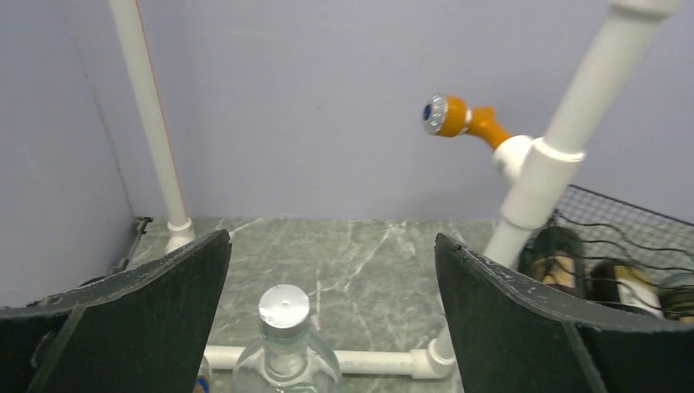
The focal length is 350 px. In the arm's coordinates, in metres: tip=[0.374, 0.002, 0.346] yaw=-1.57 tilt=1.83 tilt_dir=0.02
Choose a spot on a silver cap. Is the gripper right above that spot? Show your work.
Silver cap: at (285, 304)
Spot straight below the gripper: below the image
Error right in the image ~ -0.024 m
Error up in the image ~ 0.031 m
Image right, in the arm's axes = (cos(yaw), sin(yaw)) = (cos(-1.57), sin(-1.57)) = (0.001, -1.000)
Image up, in the arm's axes = (-sin(yaw), cos(yaw)) = (1.000, 0.001)
Move = error right * image right + error up * image up = -0.024 * (0.001, -1.000) + 0.031 * (1.000, 0.001) = (0.031, 0.024) m
Target = tip + move = (0.374, 0.002) + (0.031, 0.024) = (0.405, 0.026) m
Distance to move = sqrt(0.031**2 + 0.024**2) = 0.039 m
Lined up (within 0.02 m)? 0.039 >= 0.02, so no
